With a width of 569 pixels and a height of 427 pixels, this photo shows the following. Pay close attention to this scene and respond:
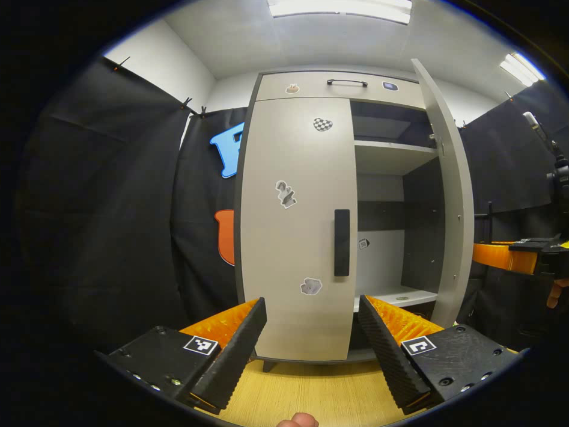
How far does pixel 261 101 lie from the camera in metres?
0.420

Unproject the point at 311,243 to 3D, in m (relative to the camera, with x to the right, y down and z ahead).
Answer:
(0.053, 0.068, 0.373)

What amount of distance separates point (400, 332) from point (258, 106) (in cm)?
53.3

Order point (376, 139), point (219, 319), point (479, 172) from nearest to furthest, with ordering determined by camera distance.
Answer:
point (219, 319), point (376, 139), point (479, 172)

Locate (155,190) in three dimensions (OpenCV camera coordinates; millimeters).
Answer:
(-590, -117, 720)

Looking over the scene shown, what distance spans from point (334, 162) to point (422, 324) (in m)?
0.361

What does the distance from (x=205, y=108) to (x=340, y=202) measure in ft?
3.701

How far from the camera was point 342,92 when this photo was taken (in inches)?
15.30

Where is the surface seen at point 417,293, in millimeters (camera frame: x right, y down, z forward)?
(365, 260, 404)

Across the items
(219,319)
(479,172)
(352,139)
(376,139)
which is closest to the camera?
(219,319)

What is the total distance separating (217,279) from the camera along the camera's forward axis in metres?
0.834

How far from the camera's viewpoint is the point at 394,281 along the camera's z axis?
1.933 feet

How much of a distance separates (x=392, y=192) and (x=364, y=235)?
0.207 meters

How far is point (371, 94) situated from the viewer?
1.230 ft

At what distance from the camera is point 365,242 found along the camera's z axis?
62.0cm

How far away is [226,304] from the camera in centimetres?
82.3

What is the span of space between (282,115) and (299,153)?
12.8 centimetres

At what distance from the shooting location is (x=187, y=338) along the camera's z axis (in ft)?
0.229

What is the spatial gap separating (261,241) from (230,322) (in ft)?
0.936

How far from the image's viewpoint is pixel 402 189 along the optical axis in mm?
600

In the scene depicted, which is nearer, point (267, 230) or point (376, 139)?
point (267, 230)

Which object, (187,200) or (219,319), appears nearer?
(219,319)

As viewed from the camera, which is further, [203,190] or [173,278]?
[203,190]
